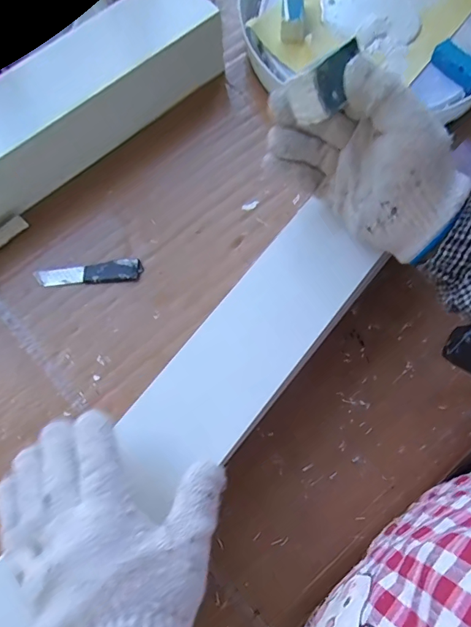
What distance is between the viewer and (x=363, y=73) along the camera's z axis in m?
0.29

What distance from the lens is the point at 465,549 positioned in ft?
0.55

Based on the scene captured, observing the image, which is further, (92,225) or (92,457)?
(92,225)

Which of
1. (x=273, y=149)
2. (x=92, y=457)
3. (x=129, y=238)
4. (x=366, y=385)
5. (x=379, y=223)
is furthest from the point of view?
(x=129, y=238)

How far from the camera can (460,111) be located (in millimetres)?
501

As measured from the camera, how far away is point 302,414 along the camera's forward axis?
39.0 cm

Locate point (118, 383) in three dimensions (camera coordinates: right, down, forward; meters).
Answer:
(-0.109, 0.071, 0.420)

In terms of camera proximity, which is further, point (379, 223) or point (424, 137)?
point (379, 223)

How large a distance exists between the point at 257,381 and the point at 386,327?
154 mm

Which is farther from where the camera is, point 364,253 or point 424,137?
point 364,253

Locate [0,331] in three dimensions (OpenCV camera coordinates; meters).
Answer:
(-0.226, 0.024, 0.452)

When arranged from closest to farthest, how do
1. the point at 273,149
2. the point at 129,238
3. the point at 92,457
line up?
the point at 92,457 < the point at 273,149 < the point at 129,238

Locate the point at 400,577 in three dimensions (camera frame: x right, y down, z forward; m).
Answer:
(0.082, 0.131, 0.191)

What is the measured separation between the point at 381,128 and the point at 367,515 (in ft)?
0.99

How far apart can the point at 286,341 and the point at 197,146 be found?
28.1 centimetres

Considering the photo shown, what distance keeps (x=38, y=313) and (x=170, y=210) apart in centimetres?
17.0

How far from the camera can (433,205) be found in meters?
0.29

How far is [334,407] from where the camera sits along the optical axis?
39.1cm

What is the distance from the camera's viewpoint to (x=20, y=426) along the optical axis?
16.27 inches

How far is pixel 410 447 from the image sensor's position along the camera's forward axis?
1.222 feet

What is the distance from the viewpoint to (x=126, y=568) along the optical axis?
0.22m

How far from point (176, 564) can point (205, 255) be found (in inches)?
12.11

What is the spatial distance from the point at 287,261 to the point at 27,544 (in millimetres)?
270
